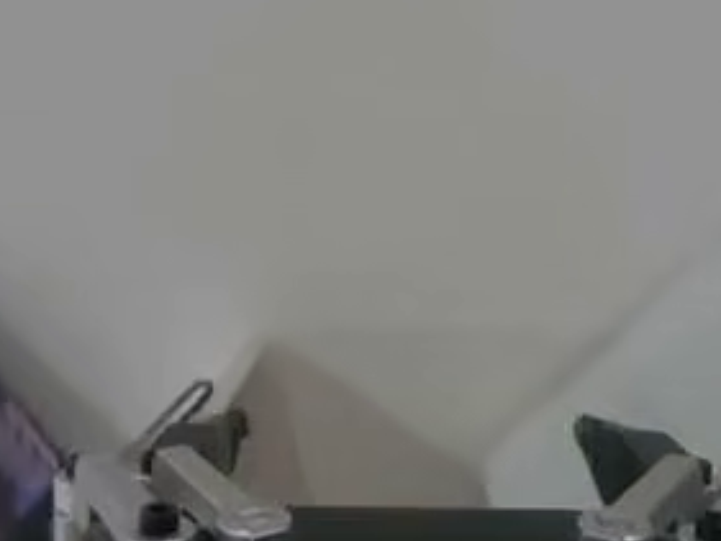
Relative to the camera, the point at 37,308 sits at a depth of 72 centimetres.
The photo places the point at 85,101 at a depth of 67 centimetres.
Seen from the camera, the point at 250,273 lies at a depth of 69 centimetres.
